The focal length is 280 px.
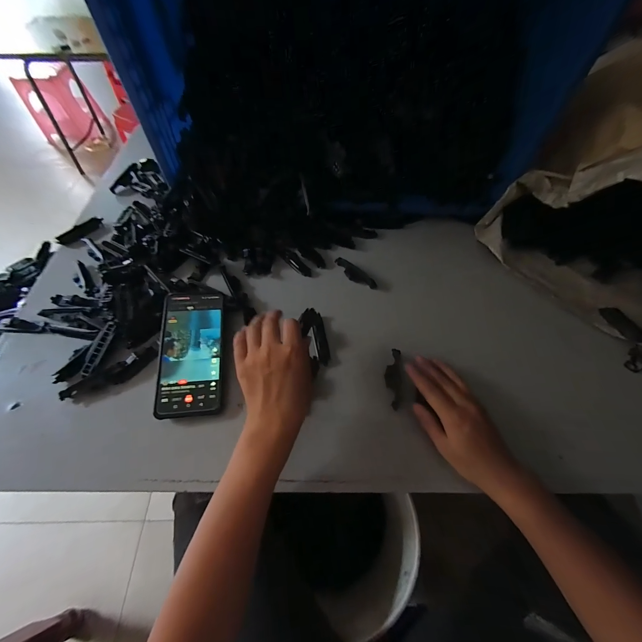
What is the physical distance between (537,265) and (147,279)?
64.4 centimetres

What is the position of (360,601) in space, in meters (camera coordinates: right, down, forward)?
(0.068, 0.488, 0.487)

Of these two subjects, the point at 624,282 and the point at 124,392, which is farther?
the point at 624,282

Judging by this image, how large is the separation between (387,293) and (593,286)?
334 mm

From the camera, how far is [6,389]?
367mm

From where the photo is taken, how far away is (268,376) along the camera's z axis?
27.7 centimetres

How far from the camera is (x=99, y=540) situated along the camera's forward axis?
0.819 meters

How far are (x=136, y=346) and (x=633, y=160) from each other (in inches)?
27.79

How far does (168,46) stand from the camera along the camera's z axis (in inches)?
17.25

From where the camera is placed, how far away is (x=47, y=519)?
2.993 feet

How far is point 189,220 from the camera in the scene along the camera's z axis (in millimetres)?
463

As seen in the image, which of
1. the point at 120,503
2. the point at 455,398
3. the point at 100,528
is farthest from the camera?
the point at 120,503

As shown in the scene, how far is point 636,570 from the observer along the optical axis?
0.764 metres

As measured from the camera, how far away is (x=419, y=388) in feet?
1.108

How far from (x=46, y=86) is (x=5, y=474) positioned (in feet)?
6.738

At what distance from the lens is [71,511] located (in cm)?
92.6

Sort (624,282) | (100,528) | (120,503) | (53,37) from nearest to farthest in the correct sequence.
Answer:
(624,282)
(100,528)
(120,503)
(53,37)

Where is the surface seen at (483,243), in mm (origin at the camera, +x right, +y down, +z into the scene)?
(292, -140, 504)

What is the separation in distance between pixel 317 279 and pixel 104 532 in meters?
1.018

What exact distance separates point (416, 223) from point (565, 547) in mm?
476

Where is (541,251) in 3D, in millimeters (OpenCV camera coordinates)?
(391, -124, 496)

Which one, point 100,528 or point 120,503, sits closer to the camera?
point 100,528
